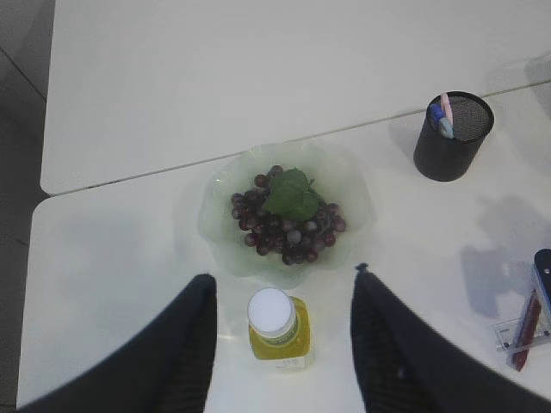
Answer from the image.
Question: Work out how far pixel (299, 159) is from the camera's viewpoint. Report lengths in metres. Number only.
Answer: 0.616

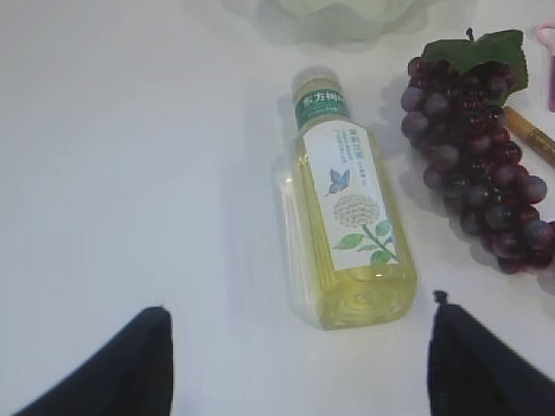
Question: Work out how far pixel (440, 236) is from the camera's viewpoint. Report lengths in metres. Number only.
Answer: 0.420

